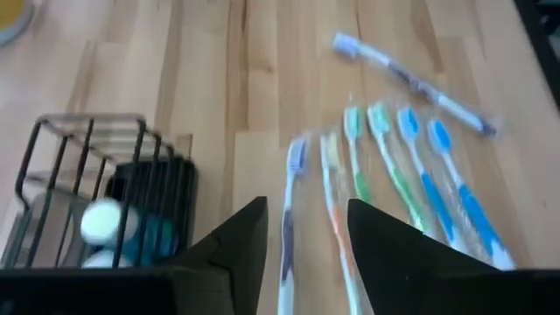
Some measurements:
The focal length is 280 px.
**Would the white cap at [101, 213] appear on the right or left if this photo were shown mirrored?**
right

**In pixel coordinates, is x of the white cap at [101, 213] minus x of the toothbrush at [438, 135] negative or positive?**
negative

